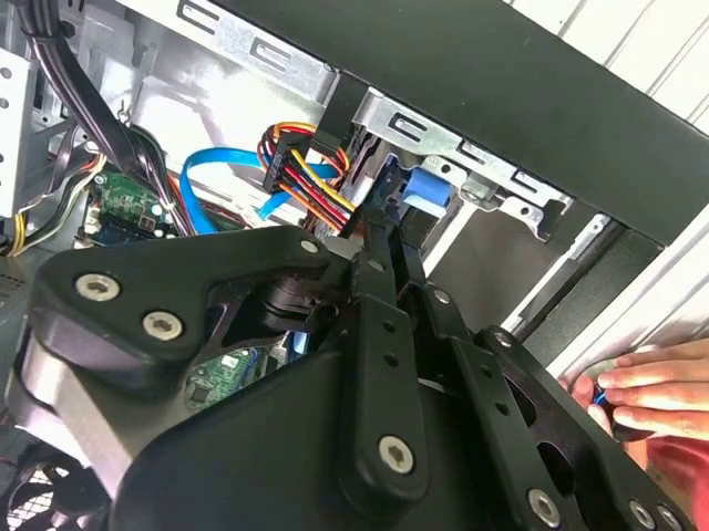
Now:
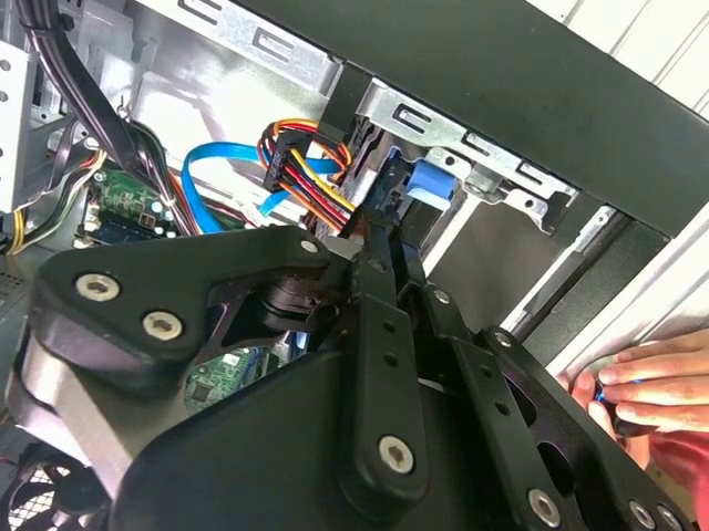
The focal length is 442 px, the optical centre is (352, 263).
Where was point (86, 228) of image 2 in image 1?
[87, 230]
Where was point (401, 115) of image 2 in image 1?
[397, 124]
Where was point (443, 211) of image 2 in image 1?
[439, 218]
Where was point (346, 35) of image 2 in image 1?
[342, 45]
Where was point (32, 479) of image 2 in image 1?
[31, 480]
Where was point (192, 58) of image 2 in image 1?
[192, 62]
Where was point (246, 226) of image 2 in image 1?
[245, 228]
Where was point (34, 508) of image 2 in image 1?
[33, 508]
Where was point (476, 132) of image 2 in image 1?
[472, 141]
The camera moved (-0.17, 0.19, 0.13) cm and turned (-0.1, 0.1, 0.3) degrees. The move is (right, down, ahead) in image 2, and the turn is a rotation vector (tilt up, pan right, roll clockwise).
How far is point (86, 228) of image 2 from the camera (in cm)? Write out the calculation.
In image 1: (87, 230)
Lens distortion: small
With the camera's turn undone = (87, 230) rotated by (0.1, -0.1, -0.3) degrees = (86, 231)
Shift in y = 231 - 228 = 3 px, too small to triangulate
Depth ≈ 30.3 cm
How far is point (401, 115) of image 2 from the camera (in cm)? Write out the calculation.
In image 1: (397, 124)
Lens distortion: small
With the camera's turn undone = (397, 124) rotated by (0.1, -0.1, -0.3) degrees = (396, 123)
Shift in y = 123 - 115 = 8 px, too small to triangulate
Depth ≈ 13.8 cm
